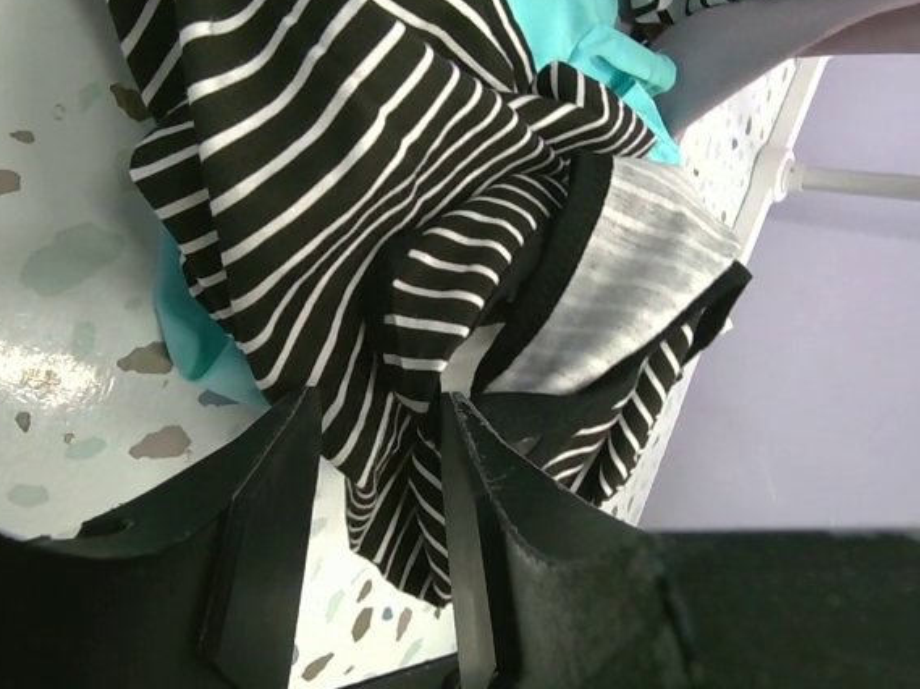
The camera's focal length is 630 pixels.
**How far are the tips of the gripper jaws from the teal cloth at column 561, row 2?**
22.5 centimetres.

